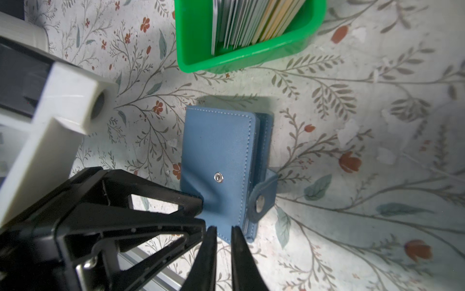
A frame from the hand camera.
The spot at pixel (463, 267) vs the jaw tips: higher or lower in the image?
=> The spot at pixel (463, 267) is lower in the image.
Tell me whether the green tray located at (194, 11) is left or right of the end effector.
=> Left, judging by the image.
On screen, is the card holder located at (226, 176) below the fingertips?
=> No.
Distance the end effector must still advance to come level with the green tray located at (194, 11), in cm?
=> Something like 9.8 cm.
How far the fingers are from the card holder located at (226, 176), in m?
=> Something like 0.044 m.
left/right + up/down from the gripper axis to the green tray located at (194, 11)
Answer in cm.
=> It's 2.2 cm left and 11.6 cm up in the gripper's frame.
